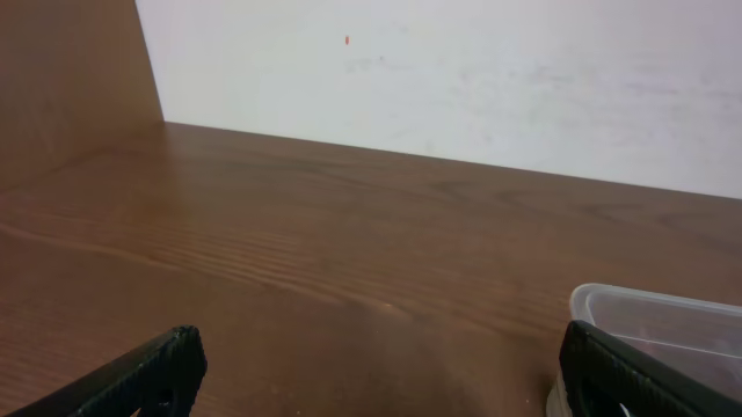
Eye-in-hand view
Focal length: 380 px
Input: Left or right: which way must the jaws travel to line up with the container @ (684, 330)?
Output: right
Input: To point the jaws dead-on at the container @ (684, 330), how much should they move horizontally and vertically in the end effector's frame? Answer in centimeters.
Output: 17.3 to the right / 8.0 down
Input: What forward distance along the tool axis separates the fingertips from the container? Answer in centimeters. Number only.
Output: 8.6
